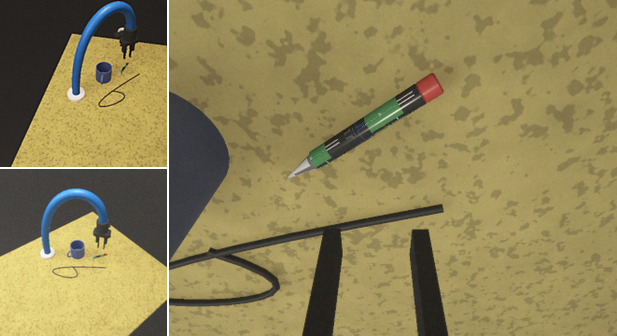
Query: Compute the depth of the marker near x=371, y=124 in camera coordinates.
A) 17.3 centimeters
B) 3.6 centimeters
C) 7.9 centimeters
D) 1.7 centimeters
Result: A) 17.3 centimeters
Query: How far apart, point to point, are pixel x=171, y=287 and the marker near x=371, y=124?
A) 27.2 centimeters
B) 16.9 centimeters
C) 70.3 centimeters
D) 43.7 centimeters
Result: A) 27.2 centimeters
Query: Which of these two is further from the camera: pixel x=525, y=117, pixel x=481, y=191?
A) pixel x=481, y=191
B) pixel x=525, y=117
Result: A) pixel x=481, y=191
